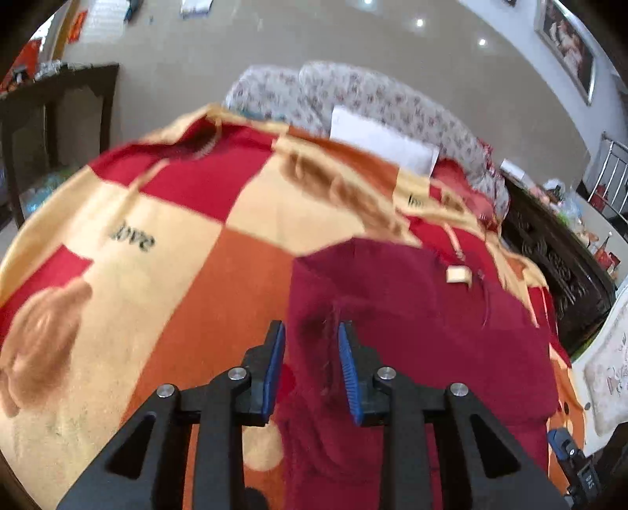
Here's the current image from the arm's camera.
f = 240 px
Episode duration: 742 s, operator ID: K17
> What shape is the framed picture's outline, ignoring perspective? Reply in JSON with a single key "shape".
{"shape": "rectangular"}
> From where this photo was taken, how far away is the floral quilt at (353, 94)?
69.9 centimetres
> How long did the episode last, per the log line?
The episode lasted 742 s.
> How far away from the viewer does the white pillow at (377, 137) sit?
70.5 centimetres
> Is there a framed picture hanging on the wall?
Yes, a framed picture is hanging on the wall.
> Find out if the dark red garment at (412, 314) is farther than 50 centimetres from the camera
no
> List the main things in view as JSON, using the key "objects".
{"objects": ["patterned blanket", "dark red garment", "floral bedding", "dark side table", "dark carved furniture", "framed picture", "metal railing", "black gripper jaws"]}
> Say how far the dark red garment at (412, 314) is from the white pillow at (377, 137).
68.7 centimetres
